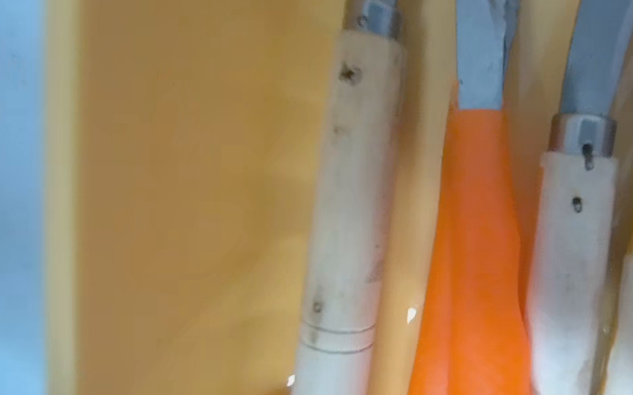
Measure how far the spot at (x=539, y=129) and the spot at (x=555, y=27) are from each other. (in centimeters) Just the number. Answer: 2.5
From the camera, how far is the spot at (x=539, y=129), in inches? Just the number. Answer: 4.8
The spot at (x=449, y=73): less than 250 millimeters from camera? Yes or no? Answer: Yes.
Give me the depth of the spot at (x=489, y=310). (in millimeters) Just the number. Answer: 115
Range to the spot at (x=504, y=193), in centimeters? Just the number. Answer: 11.9
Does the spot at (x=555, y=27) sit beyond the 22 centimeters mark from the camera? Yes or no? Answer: No.
